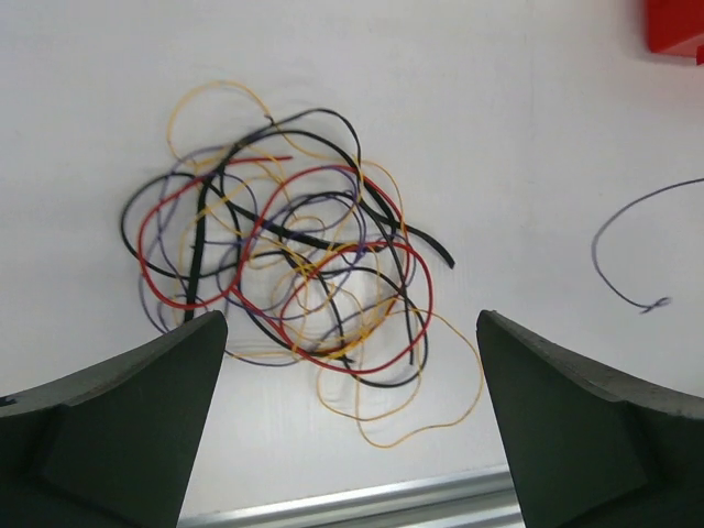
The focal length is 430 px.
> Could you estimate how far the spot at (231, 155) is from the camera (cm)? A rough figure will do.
33
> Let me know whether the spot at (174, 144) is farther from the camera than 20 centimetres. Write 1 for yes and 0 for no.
1
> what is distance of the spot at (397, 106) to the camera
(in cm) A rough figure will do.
37
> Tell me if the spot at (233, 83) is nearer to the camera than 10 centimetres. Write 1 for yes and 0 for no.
0
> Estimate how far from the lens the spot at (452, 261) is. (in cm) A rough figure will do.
38
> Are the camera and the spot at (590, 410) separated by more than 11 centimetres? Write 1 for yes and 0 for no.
0
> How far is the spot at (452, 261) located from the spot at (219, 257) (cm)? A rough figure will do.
20
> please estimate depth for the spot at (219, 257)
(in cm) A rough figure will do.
33
